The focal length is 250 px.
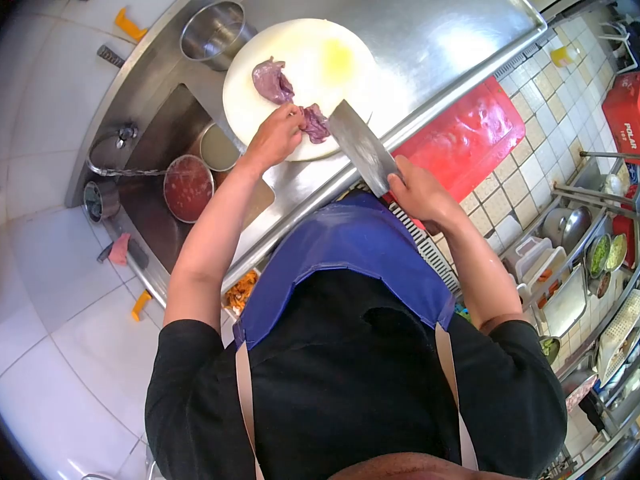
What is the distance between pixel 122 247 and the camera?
0.73 meters

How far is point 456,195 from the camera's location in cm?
80.9

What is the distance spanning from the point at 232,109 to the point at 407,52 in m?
0.47

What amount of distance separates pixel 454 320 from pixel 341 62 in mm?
533

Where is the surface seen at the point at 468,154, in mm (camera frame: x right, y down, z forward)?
(542, -307, 746)

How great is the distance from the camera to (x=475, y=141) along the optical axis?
2.343ft

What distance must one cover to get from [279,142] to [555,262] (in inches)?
59.75

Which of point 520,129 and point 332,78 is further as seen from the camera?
point 520,129

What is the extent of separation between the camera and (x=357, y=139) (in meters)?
0.44

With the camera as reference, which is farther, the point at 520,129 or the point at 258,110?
the point at 520,129

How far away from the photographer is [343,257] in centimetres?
25.1

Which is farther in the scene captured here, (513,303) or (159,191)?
(159,191)

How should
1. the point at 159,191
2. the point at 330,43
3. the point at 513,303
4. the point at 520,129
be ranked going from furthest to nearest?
1. the point at 159,191
2. the point at 520,129
3. the point at 330,43
4. the point at 513,303

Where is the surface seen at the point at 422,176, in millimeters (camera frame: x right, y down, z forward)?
(162, -100, 359)

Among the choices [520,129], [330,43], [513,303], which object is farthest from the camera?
[520,129]

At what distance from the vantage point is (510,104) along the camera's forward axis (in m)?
0.66

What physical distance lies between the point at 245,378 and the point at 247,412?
0.109 ft

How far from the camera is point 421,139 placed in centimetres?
75.2

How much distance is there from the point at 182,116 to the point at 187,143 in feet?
0.47

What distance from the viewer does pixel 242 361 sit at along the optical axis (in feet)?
0.64

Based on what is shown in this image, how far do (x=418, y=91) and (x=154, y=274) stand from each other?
104.4 centimetres

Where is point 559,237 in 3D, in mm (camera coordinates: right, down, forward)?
(1356, 10, 905)

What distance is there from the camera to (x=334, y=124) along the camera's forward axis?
46.1 cm
